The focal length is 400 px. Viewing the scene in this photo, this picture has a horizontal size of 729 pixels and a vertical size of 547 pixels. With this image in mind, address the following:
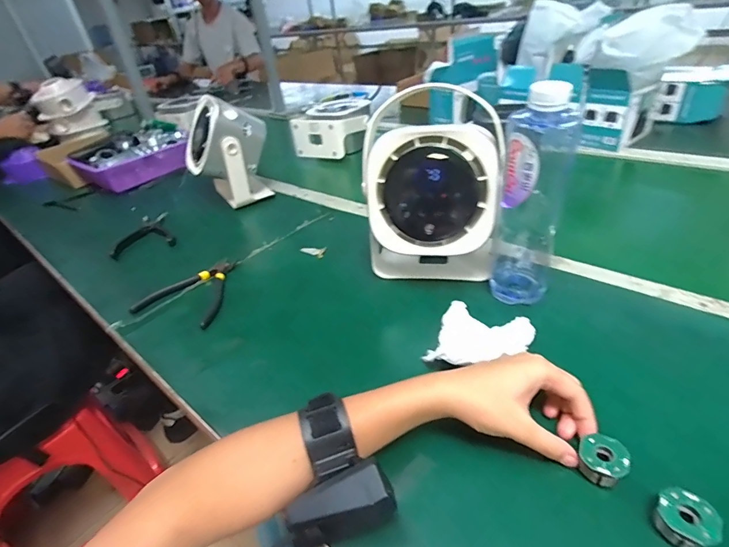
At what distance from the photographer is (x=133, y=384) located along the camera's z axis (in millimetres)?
1373

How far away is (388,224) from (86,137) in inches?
44.89

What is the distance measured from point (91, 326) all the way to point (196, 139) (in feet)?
1.616

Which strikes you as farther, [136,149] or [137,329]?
[136,149]

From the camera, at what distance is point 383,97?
51.21 inches

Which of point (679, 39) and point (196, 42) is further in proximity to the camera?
point (196, 42)

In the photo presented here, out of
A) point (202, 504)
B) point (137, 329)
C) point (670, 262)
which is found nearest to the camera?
point (202, 504)

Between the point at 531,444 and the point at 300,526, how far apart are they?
0.560 ft

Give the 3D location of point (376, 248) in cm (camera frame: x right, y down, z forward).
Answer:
(1.7, -3.5, 55.0)

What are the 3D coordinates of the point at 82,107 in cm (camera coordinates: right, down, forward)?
(-79.3, -46.6, 111.5)

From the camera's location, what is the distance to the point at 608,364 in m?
0.376

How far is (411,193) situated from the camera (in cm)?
44.1

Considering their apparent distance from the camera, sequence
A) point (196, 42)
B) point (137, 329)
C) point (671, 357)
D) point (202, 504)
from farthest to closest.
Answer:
1. point (196, 42)
2. point (137, 329)
3. point (671, 357)
4. point (202, 504)

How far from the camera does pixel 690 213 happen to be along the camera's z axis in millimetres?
885

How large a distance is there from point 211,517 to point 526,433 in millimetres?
227

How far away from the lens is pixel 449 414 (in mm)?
295

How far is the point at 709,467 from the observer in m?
0.298

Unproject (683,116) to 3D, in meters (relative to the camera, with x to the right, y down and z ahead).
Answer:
(0.695, -0.343, 0.865)

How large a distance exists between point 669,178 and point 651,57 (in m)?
0.277

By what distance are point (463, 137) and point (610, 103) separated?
1.763 feet

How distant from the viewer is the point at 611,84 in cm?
74.9

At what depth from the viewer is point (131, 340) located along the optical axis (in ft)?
1.575

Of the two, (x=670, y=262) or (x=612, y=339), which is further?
(x=670, y=262)
